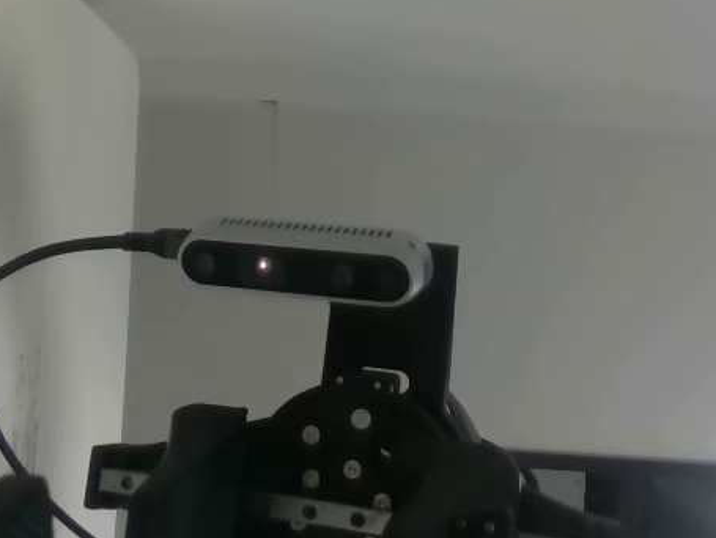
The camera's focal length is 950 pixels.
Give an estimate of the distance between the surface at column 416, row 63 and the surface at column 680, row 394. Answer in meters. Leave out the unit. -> 0.6
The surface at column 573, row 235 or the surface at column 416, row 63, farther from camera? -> surface at column 573, row 235
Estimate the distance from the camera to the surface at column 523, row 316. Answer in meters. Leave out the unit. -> 1.3
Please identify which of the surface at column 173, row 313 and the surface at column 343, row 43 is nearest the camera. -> surface at column 343, row 43
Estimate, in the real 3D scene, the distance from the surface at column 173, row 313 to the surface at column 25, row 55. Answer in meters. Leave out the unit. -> 0.7
